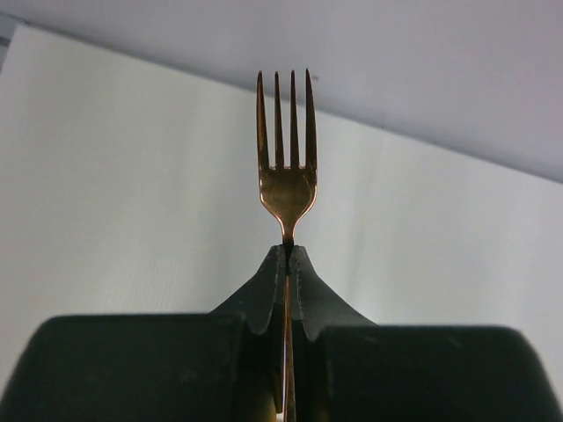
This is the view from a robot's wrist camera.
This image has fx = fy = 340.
**Assess if the spot at column 427, row 116 is at a larger distance from the camera than the spot at column 249, row 334.**
Yep

**Assess if the spot at column 413, row 70 is at a larger distance from the camera than the spot at column 193, row 56.**
Nope

**Estimate the distance that separates the spot at column 10, row 126 and the spot at column 431, row 295. Measure in centimetres. Leave out the unit.**
42.9

**Estimate the distance between the camera and the spot at column 431, row 295. Measure in centimetres. Leave out the unit.**
34.0

**The spot at column 413, row 70 is how far from the spot at column 249, row 334? Measure in centimetres. Leave out the unit.**
28.0

**what depth is the spot at column 10, row 126 at
Measure in centimetres. Leave out the unit.**
30.9

